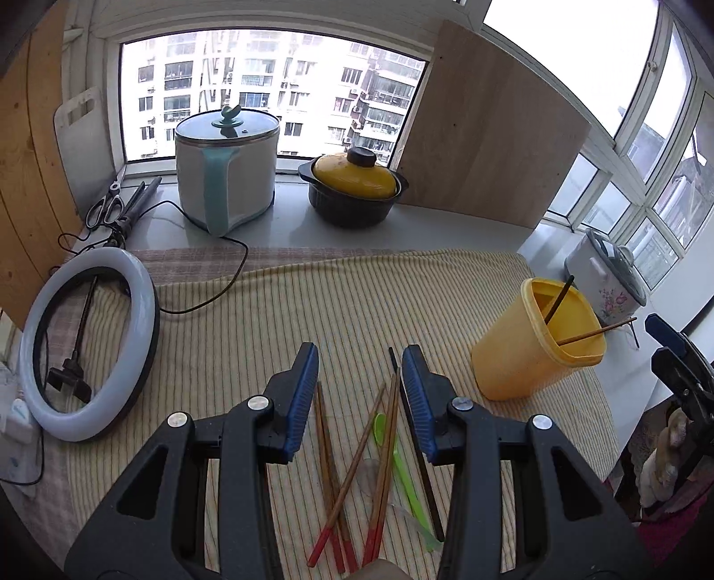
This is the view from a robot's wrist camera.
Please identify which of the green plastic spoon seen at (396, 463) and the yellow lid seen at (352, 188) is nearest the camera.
green plastic spoon
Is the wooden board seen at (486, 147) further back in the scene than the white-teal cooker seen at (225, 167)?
Yes.
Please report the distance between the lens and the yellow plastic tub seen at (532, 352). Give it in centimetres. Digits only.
24
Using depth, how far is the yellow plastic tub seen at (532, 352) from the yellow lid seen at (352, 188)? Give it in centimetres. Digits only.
34
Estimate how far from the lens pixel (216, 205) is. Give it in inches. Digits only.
12
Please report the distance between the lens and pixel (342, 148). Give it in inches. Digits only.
22
